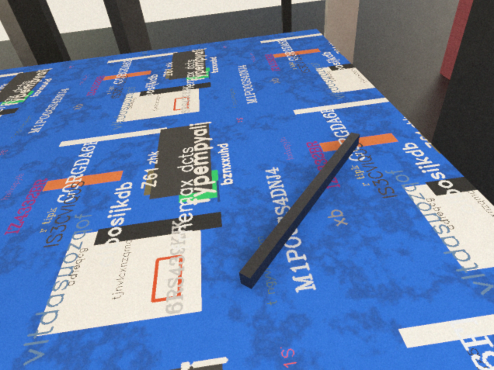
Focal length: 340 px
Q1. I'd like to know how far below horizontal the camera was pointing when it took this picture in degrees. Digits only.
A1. 39

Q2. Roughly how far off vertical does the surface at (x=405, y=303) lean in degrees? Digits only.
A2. 90

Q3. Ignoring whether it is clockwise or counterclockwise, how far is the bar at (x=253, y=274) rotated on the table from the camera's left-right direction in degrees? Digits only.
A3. 56

